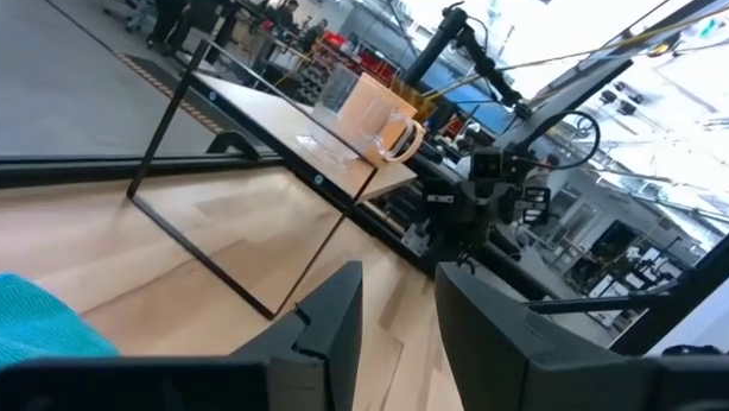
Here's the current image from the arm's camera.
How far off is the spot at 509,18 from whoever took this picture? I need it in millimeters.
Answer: 3782 millimeters.
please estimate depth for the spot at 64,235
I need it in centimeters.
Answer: The camera is 31 centimeters from the spot at 64,235.
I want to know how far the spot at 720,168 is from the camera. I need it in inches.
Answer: The camera is 139 inches from the spot at 720,168.
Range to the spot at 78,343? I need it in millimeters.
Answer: Roughly 213 millimeters.
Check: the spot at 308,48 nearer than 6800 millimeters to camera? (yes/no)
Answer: yes
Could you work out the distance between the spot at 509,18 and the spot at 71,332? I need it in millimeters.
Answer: About 4352 millimeters apart.
